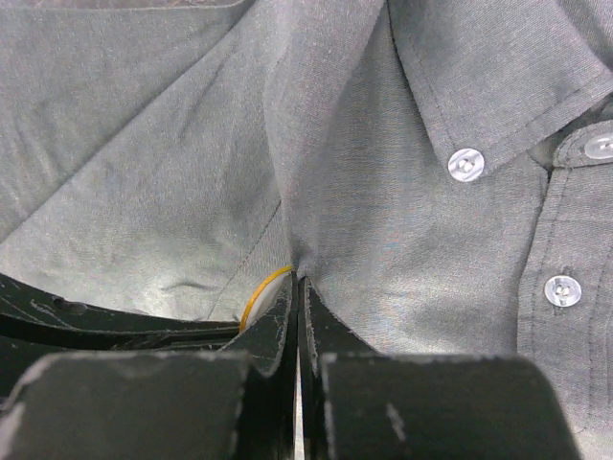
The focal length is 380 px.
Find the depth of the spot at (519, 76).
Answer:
That's 5.3 in.
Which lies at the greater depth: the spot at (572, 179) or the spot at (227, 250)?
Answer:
The spot at (227, 250) is the farther one.
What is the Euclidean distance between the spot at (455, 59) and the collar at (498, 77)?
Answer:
Estimated: 0.7 in.
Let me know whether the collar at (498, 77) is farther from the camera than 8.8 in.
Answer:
No
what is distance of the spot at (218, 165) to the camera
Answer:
Somewhere near 8.2 in.
